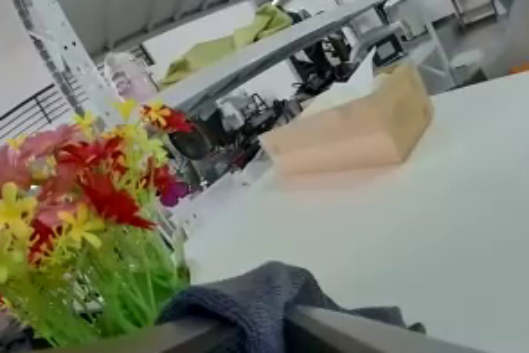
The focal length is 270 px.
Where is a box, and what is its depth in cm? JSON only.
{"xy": [367, 132], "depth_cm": 27.8}
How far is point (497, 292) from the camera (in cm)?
11.7
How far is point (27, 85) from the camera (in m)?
4.569
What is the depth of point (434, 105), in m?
0.345
